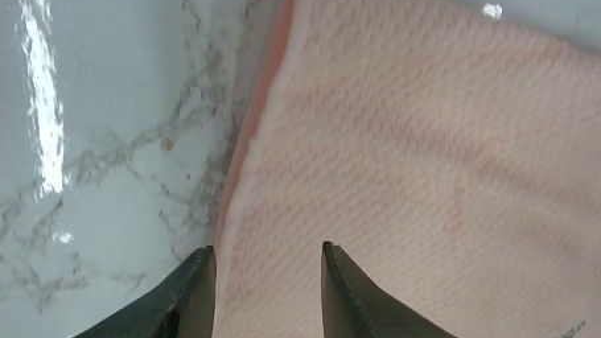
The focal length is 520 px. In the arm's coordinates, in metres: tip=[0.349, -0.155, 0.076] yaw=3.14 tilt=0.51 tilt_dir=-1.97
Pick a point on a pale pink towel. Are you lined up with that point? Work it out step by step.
Pale pink towel: pixel (497, 169)
Spot straight below the gripper: (236, 187)
Offset right in the image ≈ 0.120 m
Offset up in the image ≈ -0.007 m (as if seen from straight overhead; perspective puts the point's pixel above the landing spot)
Image right, in the arm's axes = (cos(yaw), sin(yaw)) = (cos(3.14), sin(3.14)) = (-1.000, 0.002)
Image up, in the arm's axes = (-sin(yaw), cos(yaw)) = (-0.002, -1.000)
Move = offset right × image right + offset up × image up = 0.120 × (-1.000, 0.002) + (-0.007) × (-0.002, -1.000) = (-0.120, 0.007) m
New position = tip + move = (0.349, -0.155) + (-0.120, 0.007) = (0.229, -0.148) m
Length of the move = √((-0.120)² + 0.007²) = 0.120 m
Lined up (within 0.02 m)? 0.120 ≥ 0.02, so no
